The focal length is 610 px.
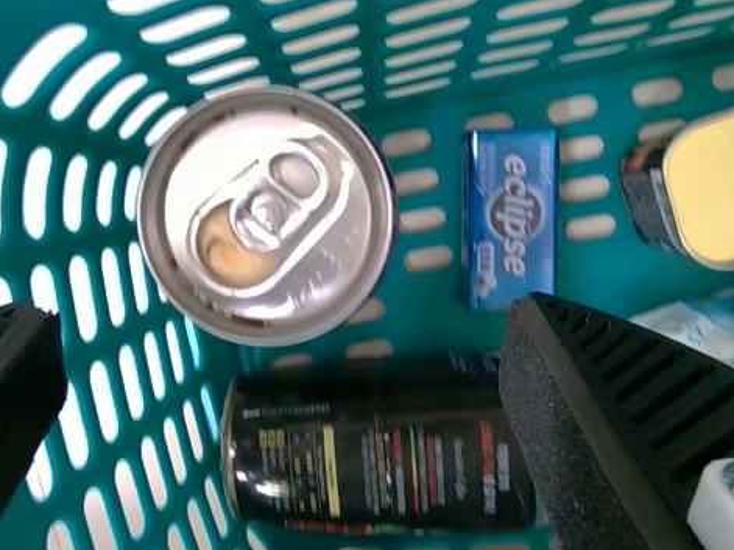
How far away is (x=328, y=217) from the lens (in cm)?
12.9

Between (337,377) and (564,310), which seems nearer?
(564,310)

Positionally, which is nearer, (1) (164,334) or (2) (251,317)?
(2) (251,317)

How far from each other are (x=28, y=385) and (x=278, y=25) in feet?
0.340

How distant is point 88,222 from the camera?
0.184m

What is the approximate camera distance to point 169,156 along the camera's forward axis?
0.420 ft

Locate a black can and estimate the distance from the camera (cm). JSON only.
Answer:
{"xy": [370, 451], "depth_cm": 22.3}

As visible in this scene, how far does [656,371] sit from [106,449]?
158 millimetres

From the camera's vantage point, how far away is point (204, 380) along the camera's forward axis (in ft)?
0.845

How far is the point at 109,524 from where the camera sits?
0.179m

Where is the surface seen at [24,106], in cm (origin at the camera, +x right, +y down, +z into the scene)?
(-8.2, -4.0, 13.8)

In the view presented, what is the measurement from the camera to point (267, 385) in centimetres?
23.9

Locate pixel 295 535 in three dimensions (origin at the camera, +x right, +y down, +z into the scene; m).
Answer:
(-0.033, 0.120, 0.281)

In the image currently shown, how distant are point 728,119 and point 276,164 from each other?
18.0cm

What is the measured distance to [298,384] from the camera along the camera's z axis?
0.777ft

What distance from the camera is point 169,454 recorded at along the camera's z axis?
21.9cm

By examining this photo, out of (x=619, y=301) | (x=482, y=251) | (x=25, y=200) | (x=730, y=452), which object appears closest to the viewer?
(x=730, y=452)

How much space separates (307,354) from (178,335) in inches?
2.51
